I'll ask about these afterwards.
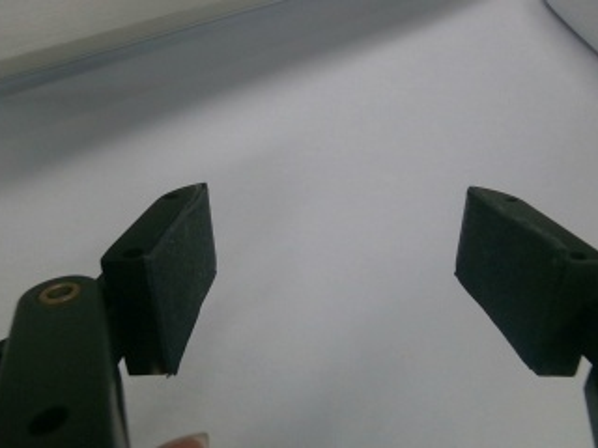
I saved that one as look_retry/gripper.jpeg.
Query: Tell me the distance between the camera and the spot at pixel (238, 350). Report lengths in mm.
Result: 163mm
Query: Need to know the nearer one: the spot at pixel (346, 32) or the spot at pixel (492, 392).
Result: the spot at pixel (492, 392)
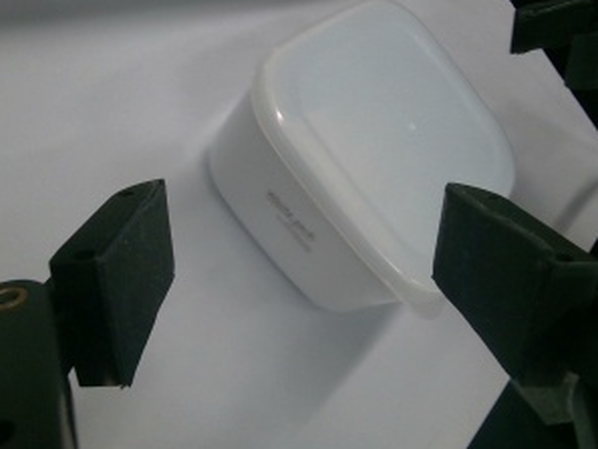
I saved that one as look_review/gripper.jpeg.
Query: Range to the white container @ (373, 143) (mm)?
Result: 167mm
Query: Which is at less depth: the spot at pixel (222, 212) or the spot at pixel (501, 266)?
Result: the spot at pixel (501, 266)
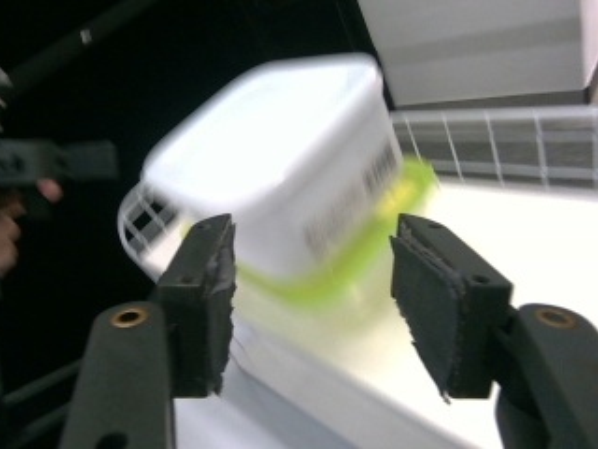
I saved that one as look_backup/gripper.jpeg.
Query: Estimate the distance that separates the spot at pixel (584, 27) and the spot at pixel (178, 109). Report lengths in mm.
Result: 1409mm
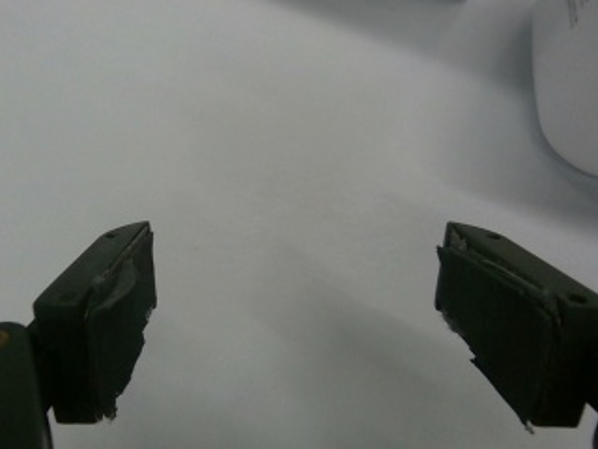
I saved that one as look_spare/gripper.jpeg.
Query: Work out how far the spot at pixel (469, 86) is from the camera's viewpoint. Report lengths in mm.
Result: 181mm
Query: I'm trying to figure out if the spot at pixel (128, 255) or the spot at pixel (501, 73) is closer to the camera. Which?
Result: the spot at pixel (128, 255)
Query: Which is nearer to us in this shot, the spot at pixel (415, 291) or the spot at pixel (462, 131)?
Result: the spot at pixel (415, 291)
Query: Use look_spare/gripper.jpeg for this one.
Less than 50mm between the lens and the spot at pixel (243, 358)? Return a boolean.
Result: false
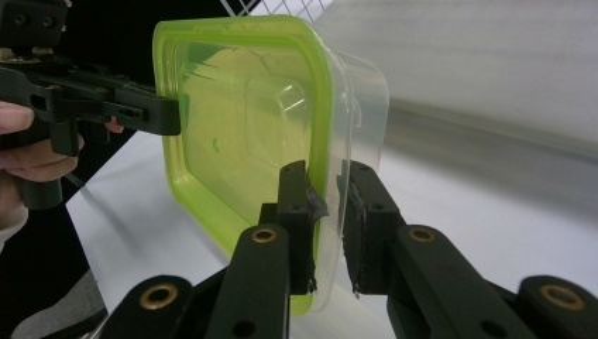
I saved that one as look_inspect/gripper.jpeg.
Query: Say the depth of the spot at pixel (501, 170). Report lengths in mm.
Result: 206mm
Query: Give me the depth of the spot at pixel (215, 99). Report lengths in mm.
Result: 181mm
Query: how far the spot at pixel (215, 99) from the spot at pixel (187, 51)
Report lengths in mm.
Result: 33mm
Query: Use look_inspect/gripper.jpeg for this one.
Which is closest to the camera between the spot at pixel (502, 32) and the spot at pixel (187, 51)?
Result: the spot at pixel (187, 51)
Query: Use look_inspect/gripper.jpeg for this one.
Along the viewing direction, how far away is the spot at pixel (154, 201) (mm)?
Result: 361mm
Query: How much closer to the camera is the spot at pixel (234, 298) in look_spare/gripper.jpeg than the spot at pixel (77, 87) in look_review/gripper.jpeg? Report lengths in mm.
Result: 39mm
